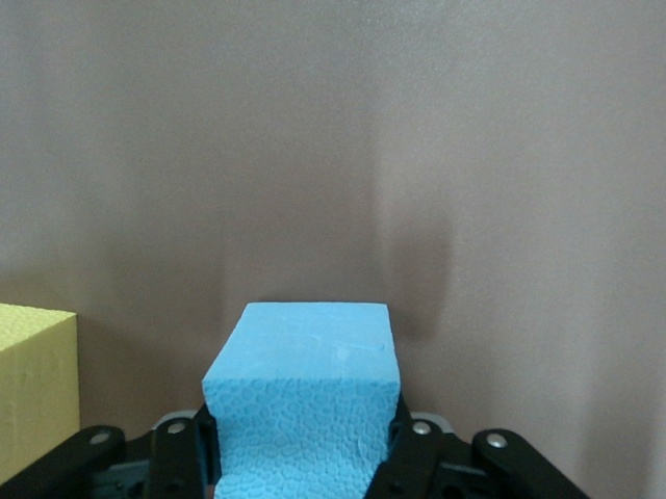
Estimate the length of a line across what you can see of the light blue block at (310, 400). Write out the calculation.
Physical span: about 5.6 cm
Endpoints: (206, 400), (396, 400)
Span in the image = 396 - 206 = 190 px
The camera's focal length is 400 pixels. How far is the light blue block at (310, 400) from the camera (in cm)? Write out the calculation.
Distance = focal length * physical span / span in the image = 400 * 5.6 / 190 = 11.8 cm
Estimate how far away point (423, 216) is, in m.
0.163
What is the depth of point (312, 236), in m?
0.168
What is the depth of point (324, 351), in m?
0.129
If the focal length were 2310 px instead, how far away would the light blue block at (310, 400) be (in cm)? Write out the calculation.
Distance = focal length * physical span / span in the image = 2310 * 5.6 / 190 = 68.1 cm
